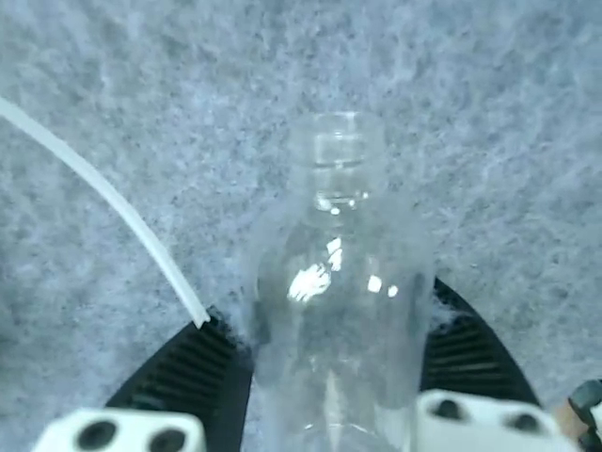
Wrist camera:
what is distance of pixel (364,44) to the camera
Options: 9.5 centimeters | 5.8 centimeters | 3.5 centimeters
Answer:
9.5 centimeters
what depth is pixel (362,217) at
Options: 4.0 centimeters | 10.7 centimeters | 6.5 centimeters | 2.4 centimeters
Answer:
10.7 centimeters
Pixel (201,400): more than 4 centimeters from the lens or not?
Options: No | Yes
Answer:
Yes
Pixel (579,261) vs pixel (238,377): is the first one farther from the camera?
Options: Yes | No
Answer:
Yes
